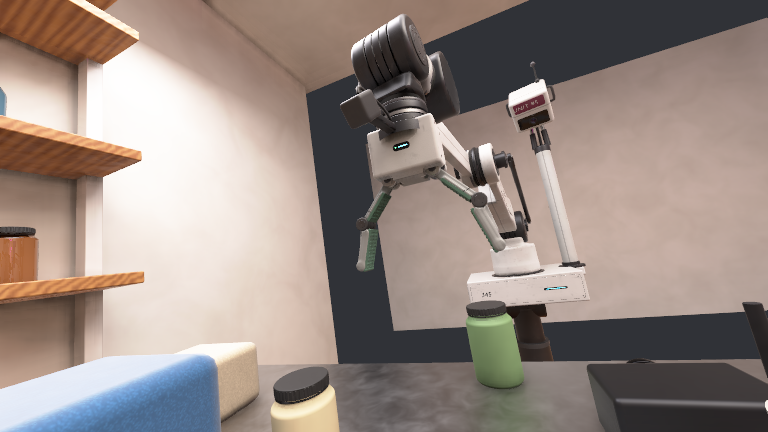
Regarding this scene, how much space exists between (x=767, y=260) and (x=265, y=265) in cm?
481.0

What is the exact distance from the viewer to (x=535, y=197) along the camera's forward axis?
11.593 feet

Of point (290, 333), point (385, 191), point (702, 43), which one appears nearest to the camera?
point (385, 191)

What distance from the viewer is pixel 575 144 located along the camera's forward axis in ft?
11.229

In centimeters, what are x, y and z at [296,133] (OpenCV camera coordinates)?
(-82.5, -77.8, 253.7)

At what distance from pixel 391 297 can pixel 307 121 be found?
2.751 m

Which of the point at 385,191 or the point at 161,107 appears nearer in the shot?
the point at 385,191

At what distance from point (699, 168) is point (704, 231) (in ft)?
2.288

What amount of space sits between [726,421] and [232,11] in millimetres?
2762

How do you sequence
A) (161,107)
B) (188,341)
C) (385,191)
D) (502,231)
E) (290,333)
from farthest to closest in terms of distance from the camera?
(290,333) → (161,107) → (188,341) → (502,231) → (385,191)

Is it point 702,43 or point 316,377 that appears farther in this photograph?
point 702,43

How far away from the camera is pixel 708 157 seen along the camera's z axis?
2.963 metres

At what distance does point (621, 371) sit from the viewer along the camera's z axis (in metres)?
0.385

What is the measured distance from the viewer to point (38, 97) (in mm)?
1019

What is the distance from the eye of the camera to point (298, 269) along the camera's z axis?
2190 mm

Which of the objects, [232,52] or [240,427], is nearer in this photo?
[240,427]

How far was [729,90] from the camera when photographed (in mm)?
2948

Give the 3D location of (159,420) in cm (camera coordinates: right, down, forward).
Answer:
(-22.7, 20.7, 27.2)

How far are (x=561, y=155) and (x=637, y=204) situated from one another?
0.990 meters

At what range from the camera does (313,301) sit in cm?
228.7

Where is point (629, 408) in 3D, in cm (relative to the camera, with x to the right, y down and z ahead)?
(29.3, 22.9, 32.1)

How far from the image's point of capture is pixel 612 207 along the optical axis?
323.2 centimetres

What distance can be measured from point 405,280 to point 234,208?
9.349ft
